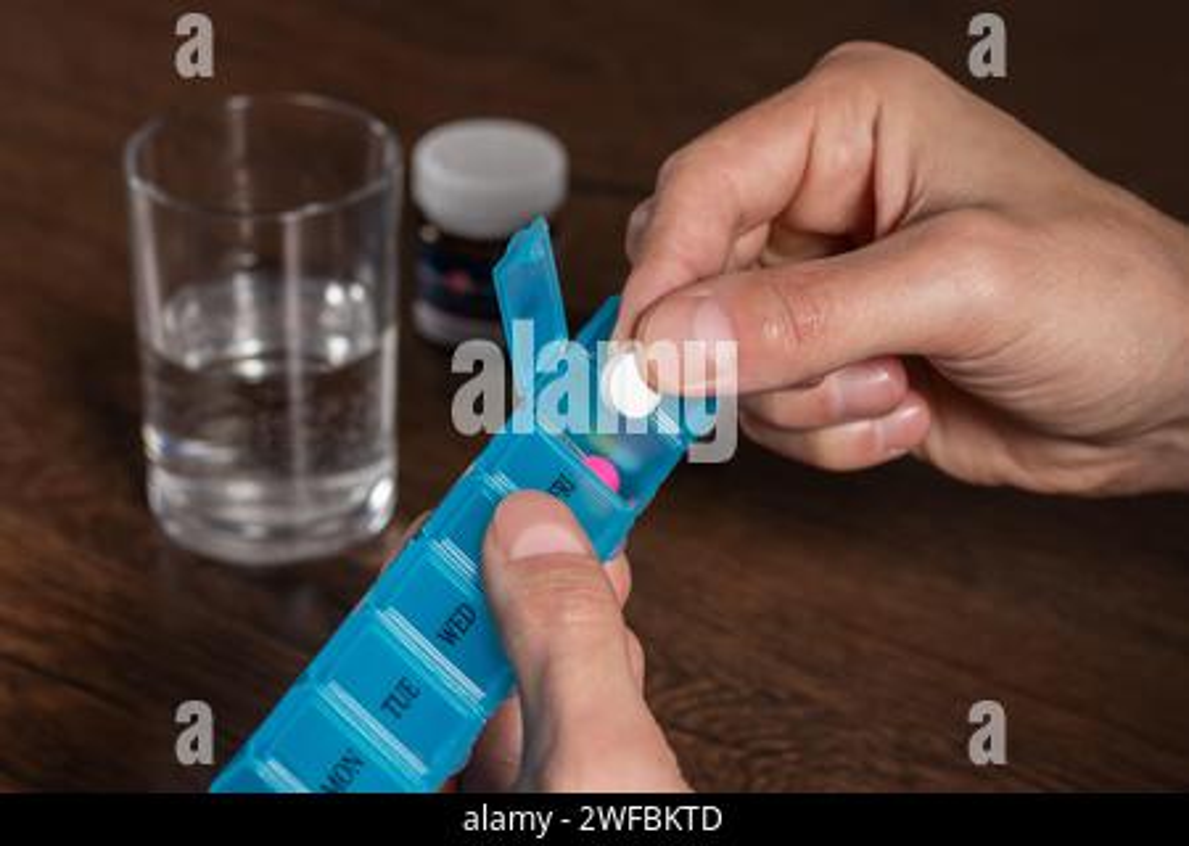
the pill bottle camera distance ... 0.72 meters.
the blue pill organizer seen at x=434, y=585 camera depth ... 0.54 meters.
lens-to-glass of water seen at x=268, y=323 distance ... 0.68 meters.
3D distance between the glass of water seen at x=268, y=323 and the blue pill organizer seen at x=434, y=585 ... 0.16 meters.
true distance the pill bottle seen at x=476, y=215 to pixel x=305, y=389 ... 0.09 meters.
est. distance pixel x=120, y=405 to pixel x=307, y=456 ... 0.07 meters.
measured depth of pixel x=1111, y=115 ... 0.85 meters.
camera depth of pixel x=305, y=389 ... 0.66 meters.
